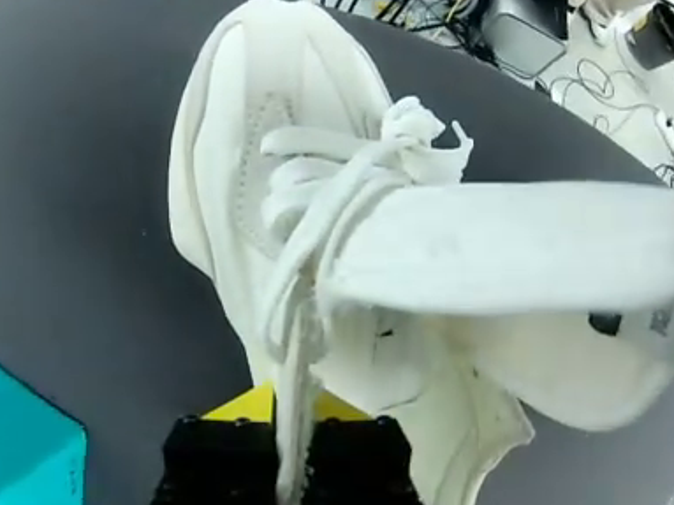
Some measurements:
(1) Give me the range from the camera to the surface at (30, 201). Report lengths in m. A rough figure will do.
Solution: 0.24 m.
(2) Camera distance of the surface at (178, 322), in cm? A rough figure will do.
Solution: 25 cm.
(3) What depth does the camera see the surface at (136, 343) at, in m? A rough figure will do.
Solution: 0.25 m.
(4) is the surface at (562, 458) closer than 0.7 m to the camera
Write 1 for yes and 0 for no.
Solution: 1
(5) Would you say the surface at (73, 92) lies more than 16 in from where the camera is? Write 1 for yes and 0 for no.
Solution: 0
